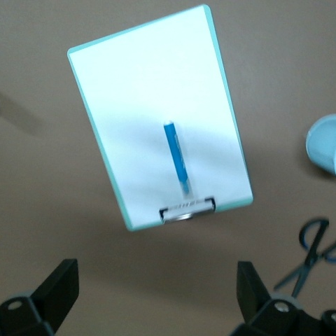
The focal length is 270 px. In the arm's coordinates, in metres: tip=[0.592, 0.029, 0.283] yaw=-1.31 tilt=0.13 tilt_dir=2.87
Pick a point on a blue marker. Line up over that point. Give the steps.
Blue marker: at (176, 157)
Going straight down, the gripper lands at: (180, 168)
Offset right in the image ≈ -0.006 m
Offset up in the image ≈ 0.018 m
Image right, in the arm's axes = (cos(yaw), sin(yaw)) = (cos(-1.31), sin(-1.31)) = (0.258, -0.966)
Image up, in the arm's axes = (-sin(yaw), cos(yaw)) = (0.966, 0.258)
Move = offset right × image right + offset up × image up = -0.006 × (0.258, -0.966) + 0.018 × (0.966, 0.258) = (0.016, 0.010) m
New position = tip + move = (0.592, 0.029) + (0.016, 0.010) = (0.608, 0.039) m
Distance to move = √(0.016² + 0.010²) = 0.019 m
Lined up to begin with (within 0.02 m)? 0.019 < 0.02, so yes
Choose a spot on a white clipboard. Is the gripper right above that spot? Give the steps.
White clipboard: at (142, 85)
Going straight down, the gripper lands at: (180, 168)
Offset right in the image ≈ -0.057 m
Offset up in the image ≈ 0.128 m
Image right, in the arm's axes = (cos(yaw), sin(yaw)) = (cos(-1.31), sin(-1.31)) = (0.258, -0.966)
Image up, in the arm's axes = (-sin(yaw), cos(yaw)) = (0.966, 0.258)
Move = offset right × image right + offset up × image up = -0.057 × (0.258, -0.966) + 0.128 × (0.966, 0.258) = (0.109, 0.088) m
New position = tip + move = (0.592, 0.029) + (0.109, 0.088) = (0.701, 0.117) m
Distance to move = √(0.109² + 0.088²) = 0.140 m
Lined up (within 0.02 m)? 0.140 ≥ 0.02, so no
